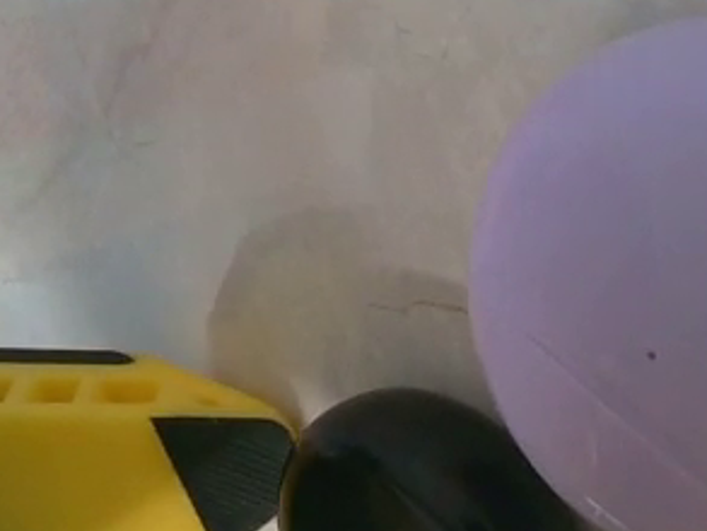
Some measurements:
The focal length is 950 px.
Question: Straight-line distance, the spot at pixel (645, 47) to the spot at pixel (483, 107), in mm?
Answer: 35

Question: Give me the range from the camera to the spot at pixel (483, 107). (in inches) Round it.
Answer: 4

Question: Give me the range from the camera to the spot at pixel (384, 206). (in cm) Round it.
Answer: 13

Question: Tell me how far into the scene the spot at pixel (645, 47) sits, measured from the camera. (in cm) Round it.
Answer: 7

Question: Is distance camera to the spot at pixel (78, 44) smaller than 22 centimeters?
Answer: Yes

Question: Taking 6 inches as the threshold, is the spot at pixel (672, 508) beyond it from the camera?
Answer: No

